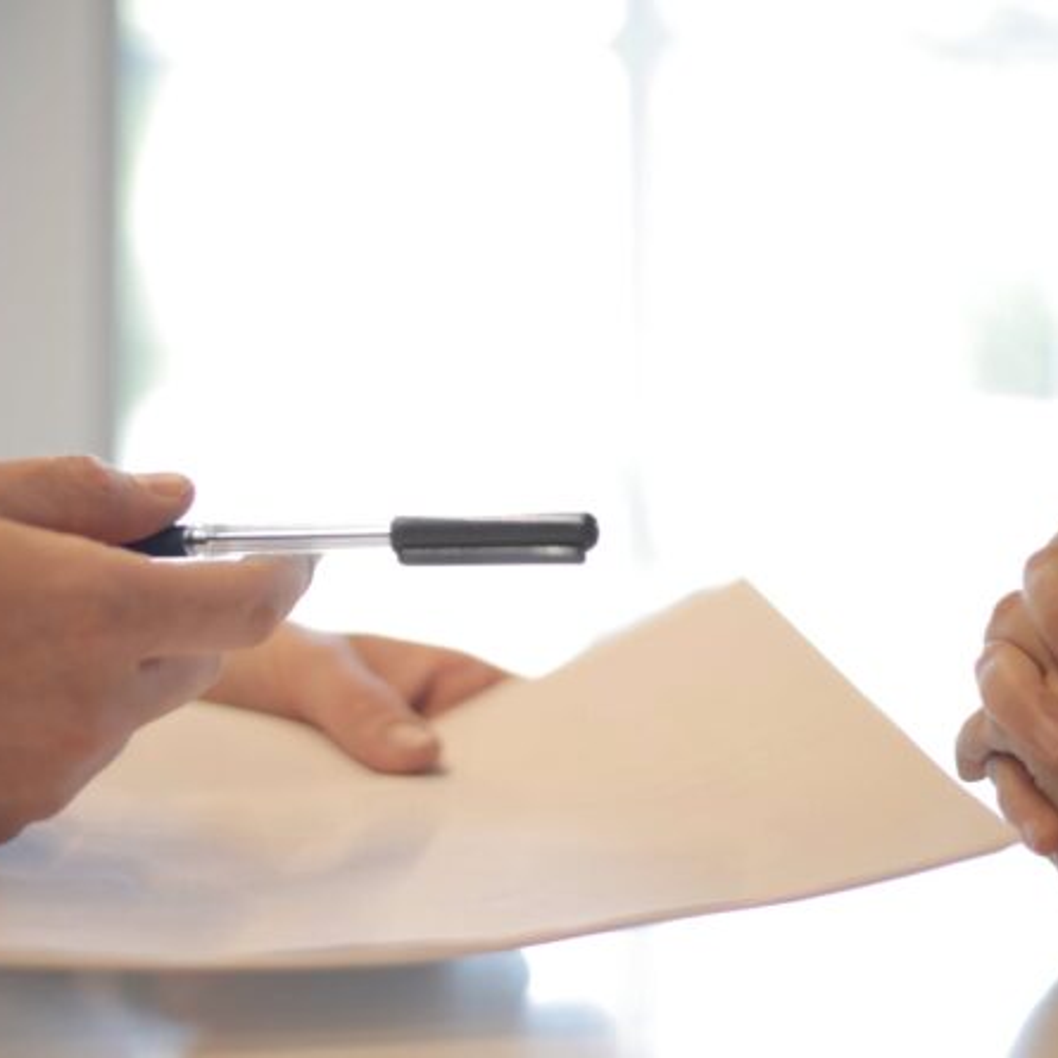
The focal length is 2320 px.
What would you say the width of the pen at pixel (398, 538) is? 0.010 metres
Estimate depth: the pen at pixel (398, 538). 0.532 metres
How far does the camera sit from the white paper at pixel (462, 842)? 0.549 metres
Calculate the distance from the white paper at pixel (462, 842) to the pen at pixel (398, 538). 0.076 metres
